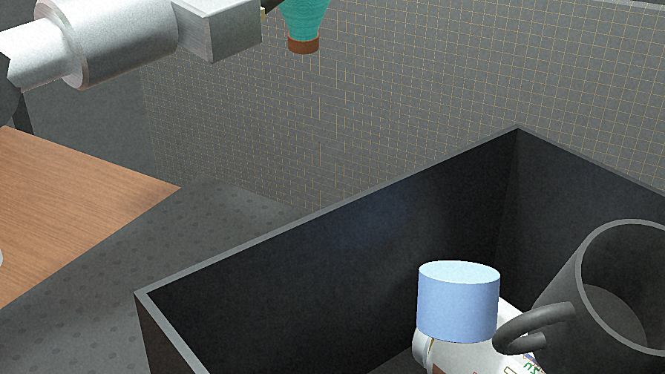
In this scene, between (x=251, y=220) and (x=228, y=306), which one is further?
(x=251, y=220)

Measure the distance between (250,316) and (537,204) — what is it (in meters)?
0.234

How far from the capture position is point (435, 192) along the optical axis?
1.484 feet

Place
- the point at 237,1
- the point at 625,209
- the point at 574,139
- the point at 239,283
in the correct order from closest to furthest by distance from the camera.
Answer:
the point at 239,283 → the point at 625,209 → the point at 237,1 → the point at 574,139

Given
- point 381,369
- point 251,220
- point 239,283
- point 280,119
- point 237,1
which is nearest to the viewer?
point 239,283

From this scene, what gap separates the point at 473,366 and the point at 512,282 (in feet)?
0.427

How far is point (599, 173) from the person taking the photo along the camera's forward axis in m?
0.439

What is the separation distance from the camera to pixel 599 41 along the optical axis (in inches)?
27.71

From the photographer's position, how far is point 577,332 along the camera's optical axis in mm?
344

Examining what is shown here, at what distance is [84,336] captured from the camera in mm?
538

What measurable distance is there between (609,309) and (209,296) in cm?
24.8

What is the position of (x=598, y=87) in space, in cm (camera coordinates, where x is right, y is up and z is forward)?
(29.3, 10.9, 72.8)

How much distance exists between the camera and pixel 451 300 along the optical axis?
39.9 centimetres

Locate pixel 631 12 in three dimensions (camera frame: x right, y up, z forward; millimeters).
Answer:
(305, 178, 675)

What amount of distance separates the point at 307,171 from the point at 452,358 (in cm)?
59.4

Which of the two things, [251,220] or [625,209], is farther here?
[251,220]

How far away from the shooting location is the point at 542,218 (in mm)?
493

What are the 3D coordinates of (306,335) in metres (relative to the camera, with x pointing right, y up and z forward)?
(-0.017, -0.098, 0.433)

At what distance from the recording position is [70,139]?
249.3 centimetres

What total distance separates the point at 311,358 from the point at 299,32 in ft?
0.990

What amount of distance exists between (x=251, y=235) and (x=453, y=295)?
11.70 inches

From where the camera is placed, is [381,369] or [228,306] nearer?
[228,306]

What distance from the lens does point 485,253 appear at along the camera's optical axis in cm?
53.5
